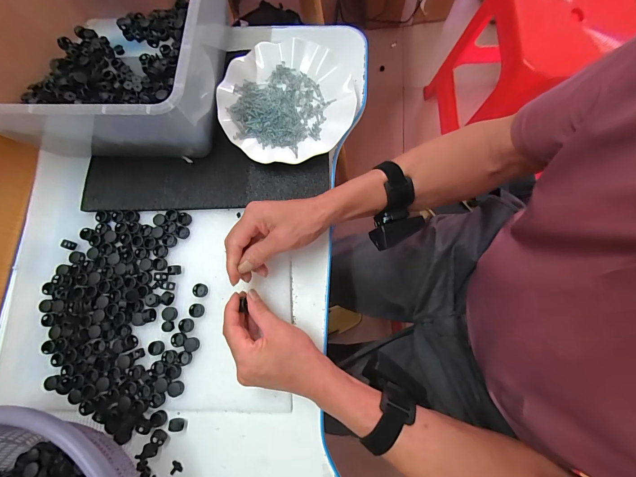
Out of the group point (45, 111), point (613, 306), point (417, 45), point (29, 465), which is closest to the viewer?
point (613, 306)

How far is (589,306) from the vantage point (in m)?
0.25

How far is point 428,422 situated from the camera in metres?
0.31

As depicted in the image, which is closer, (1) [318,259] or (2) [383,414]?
(2) [383,414]

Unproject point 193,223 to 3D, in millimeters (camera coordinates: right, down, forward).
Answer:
(-170, -20, 417)

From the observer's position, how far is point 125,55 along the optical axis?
1.543 ft

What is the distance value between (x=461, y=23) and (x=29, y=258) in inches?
62.28

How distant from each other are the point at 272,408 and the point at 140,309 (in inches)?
8.06

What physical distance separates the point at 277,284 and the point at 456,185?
0.834 feet

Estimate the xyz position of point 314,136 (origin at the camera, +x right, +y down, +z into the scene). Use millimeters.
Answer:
(-6, -139, 423)

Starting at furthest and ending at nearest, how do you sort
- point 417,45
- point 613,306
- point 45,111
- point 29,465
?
point 417,45, point 29,465, point 45,111, point 613,306

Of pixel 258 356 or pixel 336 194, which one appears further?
pixel 336 194

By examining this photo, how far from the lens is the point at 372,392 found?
33.4 centimetres

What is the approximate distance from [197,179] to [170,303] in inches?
6.58

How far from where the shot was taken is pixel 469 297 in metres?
0.45

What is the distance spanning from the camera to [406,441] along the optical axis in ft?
1.00

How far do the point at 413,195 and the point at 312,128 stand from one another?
0.540ft

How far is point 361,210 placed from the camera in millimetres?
382

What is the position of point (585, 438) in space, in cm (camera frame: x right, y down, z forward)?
(21.0, 15.7, 25.5)

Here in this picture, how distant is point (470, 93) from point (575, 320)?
121.0 cm

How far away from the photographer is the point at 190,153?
1.363 feet

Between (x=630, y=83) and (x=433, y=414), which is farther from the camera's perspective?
(x=433, y=414)

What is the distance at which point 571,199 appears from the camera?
0.942 ft
